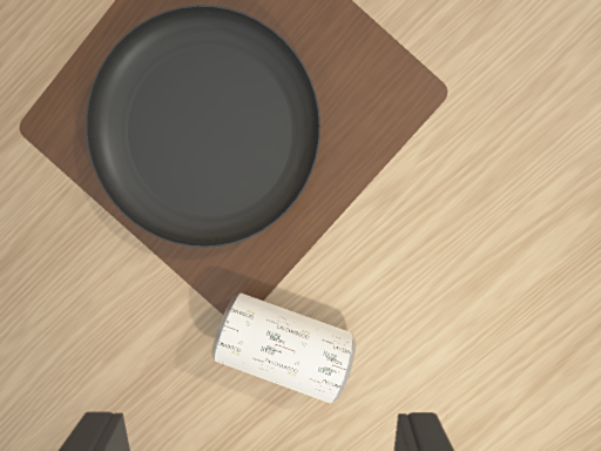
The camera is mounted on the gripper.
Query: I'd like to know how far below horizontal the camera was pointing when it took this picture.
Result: roughly 84°
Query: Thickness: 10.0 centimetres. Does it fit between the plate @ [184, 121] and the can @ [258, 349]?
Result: no
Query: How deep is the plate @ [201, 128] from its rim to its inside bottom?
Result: roughly 2.6 centimetres
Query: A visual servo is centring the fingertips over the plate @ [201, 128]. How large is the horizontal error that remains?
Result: roughly 15.9 centimetres
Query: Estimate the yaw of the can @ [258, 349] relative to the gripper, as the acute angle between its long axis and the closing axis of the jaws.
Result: roughly 19°
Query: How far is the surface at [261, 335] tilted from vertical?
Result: roughly 65°
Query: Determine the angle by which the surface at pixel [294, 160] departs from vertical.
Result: roughly 68°
